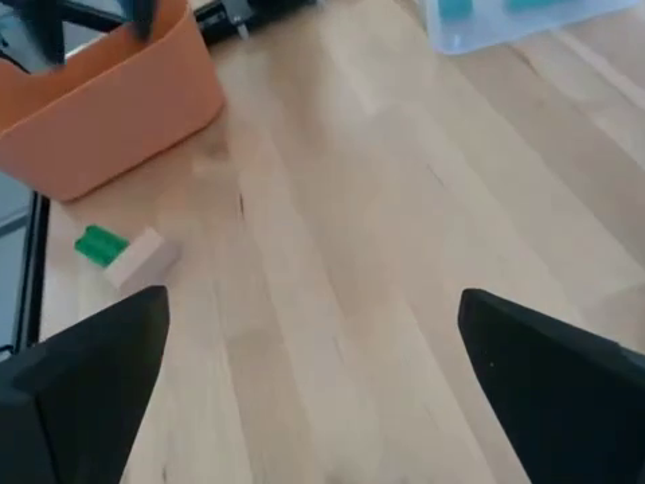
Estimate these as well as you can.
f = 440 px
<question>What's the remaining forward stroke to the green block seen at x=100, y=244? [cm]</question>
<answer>29.2</answer>
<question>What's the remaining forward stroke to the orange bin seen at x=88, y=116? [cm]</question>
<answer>33.0</answer>
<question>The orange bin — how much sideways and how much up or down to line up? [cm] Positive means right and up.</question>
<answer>[-18.2, 2.0]</answer>
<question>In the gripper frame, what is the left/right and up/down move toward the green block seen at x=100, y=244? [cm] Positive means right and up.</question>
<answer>[-17.2, -9.5]</answer>
